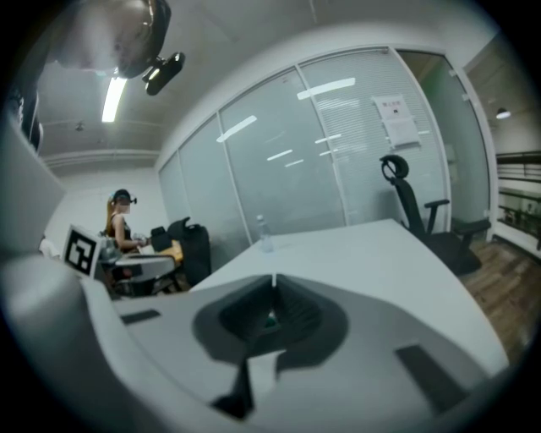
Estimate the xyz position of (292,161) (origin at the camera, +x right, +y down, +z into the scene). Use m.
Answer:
(0.169, -0.490, 1.144)

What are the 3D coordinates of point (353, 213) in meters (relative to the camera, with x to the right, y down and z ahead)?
(0.701, -0.005, 1.019)

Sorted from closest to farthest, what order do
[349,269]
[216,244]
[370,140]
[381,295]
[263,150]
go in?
[381,295] < [349,269] < [370,140] < [263,150] < [216,244]

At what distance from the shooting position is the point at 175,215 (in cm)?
225.3

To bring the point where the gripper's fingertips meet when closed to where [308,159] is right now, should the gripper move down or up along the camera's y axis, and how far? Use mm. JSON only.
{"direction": "up", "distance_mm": 546}

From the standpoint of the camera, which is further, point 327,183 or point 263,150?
point 263,150

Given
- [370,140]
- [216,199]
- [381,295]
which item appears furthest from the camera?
[216,199]

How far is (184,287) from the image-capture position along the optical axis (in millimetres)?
1798

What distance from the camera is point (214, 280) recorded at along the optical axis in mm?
570

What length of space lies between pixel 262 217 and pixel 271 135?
902 millimetres

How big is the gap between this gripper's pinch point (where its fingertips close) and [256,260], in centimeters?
63.2

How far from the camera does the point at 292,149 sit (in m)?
1.111

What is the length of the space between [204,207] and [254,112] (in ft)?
4.740

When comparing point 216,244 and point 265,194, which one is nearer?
point 265,194

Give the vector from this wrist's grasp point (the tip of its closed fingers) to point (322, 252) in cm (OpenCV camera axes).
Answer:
(24.6, 13.7, 48.8)

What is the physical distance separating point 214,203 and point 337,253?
63.98 inches

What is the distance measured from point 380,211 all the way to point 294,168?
2.849ft

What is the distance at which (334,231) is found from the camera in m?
0.801

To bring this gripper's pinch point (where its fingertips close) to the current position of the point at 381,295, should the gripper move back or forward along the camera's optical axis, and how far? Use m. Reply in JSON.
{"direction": "forward", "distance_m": 0.144}

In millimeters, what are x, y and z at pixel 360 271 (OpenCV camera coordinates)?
(305, 202, 379)

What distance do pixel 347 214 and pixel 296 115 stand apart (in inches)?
40.61

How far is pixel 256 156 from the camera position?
1.276 metres

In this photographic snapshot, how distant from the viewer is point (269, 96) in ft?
3.507

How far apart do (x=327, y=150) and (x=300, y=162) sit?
0.265 meters

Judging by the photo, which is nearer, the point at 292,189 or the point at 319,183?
the point at 319,183

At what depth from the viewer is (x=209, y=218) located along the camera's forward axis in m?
1.781

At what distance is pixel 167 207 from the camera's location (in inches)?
92.94
